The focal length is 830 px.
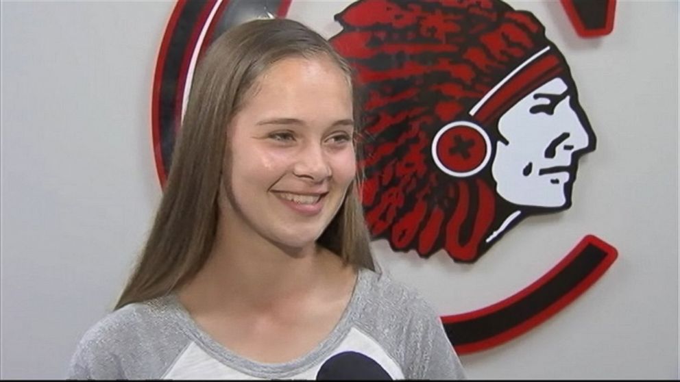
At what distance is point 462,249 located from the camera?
125 cm

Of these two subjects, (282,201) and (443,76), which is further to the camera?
(443,76)

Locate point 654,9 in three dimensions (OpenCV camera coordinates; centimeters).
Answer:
(47, -27, 123)

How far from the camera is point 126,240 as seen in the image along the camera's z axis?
121cm

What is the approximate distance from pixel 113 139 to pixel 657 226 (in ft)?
2.71

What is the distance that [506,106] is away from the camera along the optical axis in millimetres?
1217

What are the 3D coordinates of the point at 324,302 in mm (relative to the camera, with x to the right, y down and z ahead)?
(-15, 108, 800)

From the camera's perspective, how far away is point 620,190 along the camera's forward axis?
125 centimetres

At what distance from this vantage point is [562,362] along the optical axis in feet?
4.20

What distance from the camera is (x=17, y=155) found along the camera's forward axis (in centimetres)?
120

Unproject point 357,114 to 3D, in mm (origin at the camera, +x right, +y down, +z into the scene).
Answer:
(19, -82, 887)

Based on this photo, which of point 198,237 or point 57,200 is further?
point 57,200

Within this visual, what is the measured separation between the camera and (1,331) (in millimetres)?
1223

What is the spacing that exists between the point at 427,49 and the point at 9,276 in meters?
0.70

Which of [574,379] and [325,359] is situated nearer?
[325,359]

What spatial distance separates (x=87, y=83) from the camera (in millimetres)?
1190

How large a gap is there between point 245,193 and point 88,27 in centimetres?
58

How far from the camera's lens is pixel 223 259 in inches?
30.9

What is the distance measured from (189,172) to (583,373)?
796mm

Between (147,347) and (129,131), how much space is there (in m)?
0.52

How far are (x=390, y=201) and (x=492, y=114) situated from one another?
0.20 m
